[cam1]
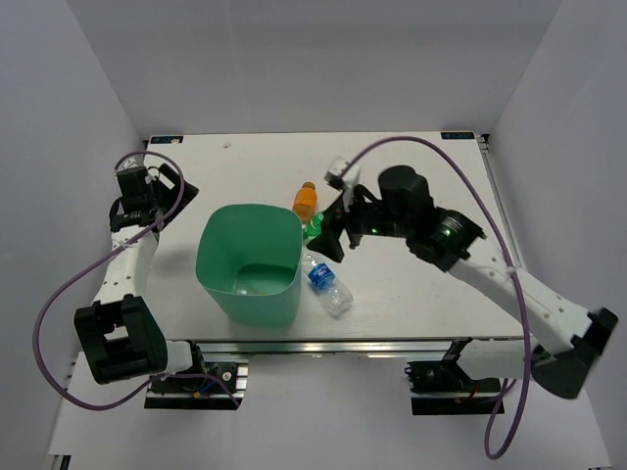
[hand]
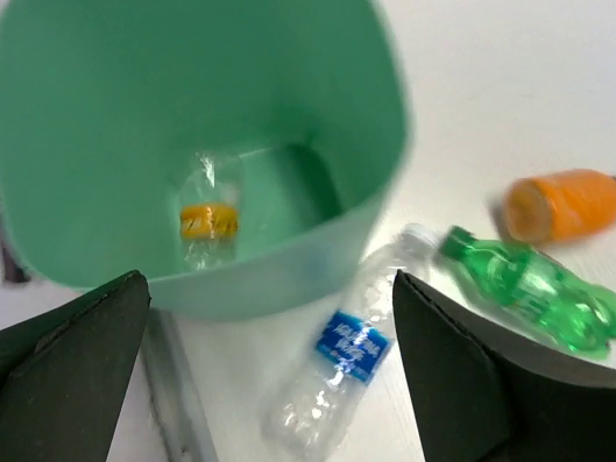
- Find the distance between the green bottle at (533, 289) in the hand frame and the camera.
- 381 millimetres
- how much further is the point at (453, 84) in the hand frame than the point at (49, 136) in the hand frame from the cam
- 232 millimetres
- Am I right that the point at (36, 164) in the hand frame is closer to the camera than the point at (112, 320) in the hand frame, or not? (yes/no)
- No
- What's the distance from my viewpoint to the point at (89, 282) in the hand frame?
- 259 millimetres
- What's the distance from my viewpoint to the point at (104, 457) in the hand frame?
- 116 millimetres
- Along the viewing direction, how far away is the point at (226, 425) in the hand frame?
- 417 millimetres
